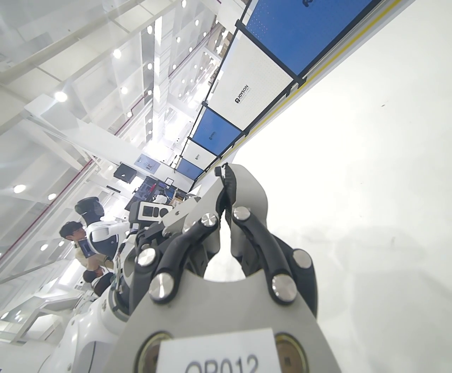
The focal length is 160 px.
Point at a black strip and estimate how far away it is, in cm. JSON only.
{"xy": [239, 25], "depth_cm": 190.5}
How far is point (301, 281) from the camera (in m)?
0.066
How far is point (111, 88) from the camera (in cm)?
543.7
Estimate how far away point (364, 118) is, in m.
0.225
